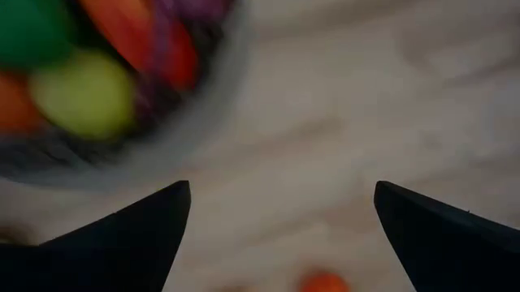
In the gripper's own coordinates, how far up or down is the apple at x=82, y=88 from its approach axis? (in centimetres) A rough figure will do.
Answer:
Up: 3 cm.
How big is the sideways gap from the hand to the apple at x=82, y=88, and which way? (in centimetres) A rough figure will do.
Answer:
Left: 15 cm.
What is the distance between the camera and the apple at x=82, y=88? (in centimetres) A rough figure will do.
Answer:
20 cm.
